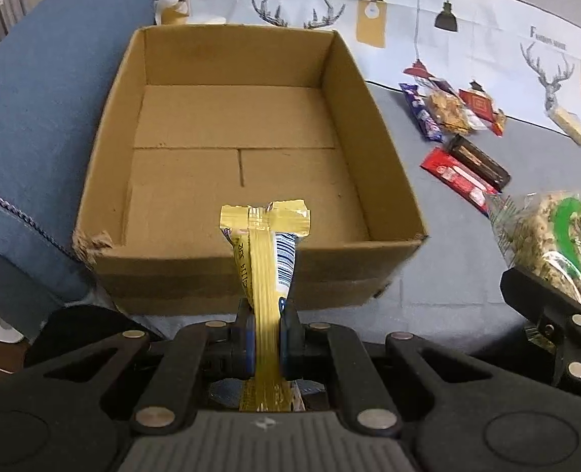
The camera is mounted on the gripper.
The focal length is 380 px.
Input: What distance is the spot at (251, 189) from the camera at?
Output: Approx. 42.4 cm.
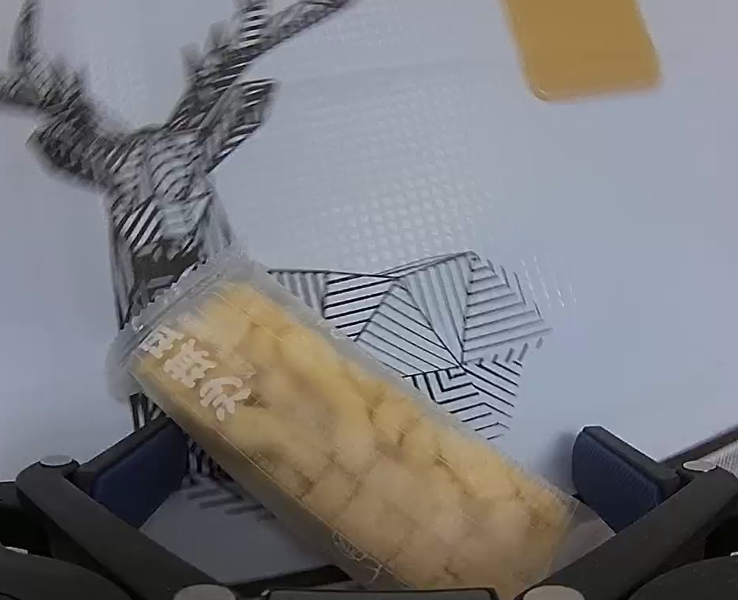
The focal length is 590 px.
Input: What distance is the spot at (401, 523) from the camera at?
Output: Approx. 10.5 cm.
